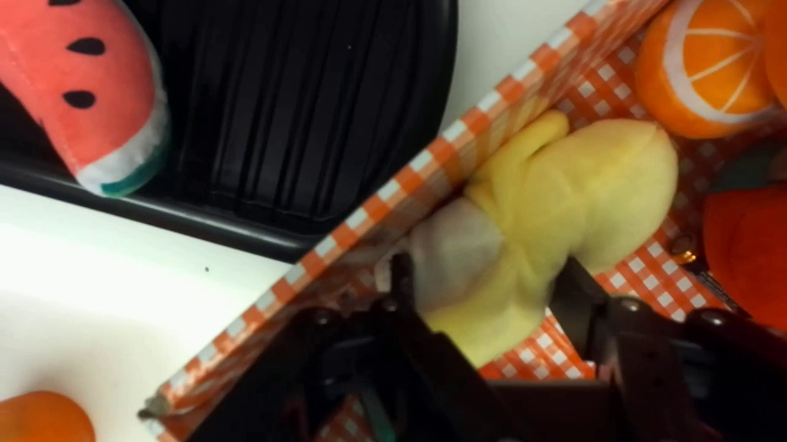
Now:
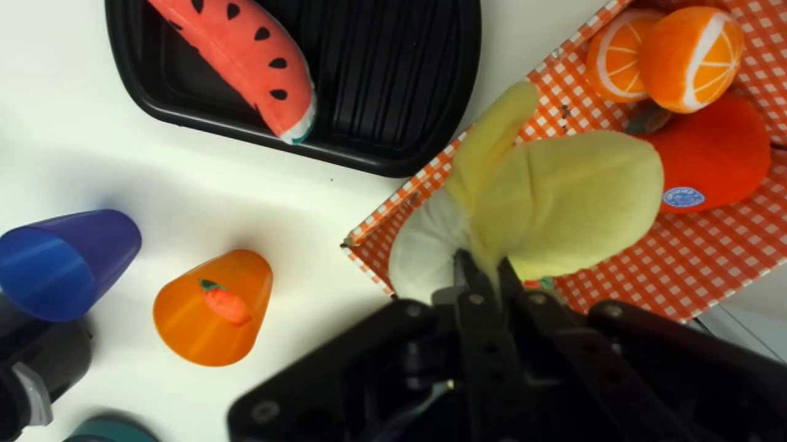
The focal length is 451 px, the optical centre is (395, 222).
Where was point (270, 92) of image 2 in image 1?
[65, 95]
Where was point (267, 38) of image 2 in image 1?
[74, 5]
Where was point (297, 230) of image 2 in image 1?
[144, 358]
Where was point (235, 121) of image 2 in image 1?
[28, 162]
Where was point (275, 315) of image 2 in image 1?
out of view
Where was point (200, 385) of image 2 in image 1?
out of view
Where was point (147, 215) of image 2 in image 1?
out of view
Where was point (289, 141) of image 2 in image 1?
[96, 189]
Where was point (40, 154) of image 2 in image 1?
out of view
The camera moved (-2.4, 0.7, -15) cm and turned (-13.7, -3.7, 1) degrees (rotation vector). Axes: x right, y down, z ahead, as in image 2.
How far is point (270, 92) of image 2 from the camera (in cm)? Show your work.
Same point in image 1: (65, 95)
Lens distortion: small
With the camera's turn undone = (65, 95) rotated by (13.7, 3.7, -1) degrees = (75, -17)
Disparity in x = 75 - 270 = -195 px
Pixels from centre = 75 - 395 = -320 px
Depth = (focal length * move right - pixels from centre * move ahead) / disparity = (451 * (-2.4) - (-320) * (-15)) / (-195) = (-1082.4 - 4800) / (-195) = -5882.4 / (-195) = 30.2 cm
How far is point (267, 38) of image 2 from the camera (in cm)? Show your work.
Same point in image 1: (74, 5)
Lens distortion: small
With the camera's turn undone = (74, 5) rotated by (13.7, 3.7, -1) degrees = (65, -127)
Disparity in x = 65 - 267 = -202 px
Pixels from centre = 65 - 395 = -330 px
Depth = (focal length * move right - pixels from centre * move ahead) / disparity = (451 * (-2.4) - (-330) * (-15)) / (-202) = (-1082.4 - 4950) / (-202) = -6032.4 / (-202) = 29.9 cm
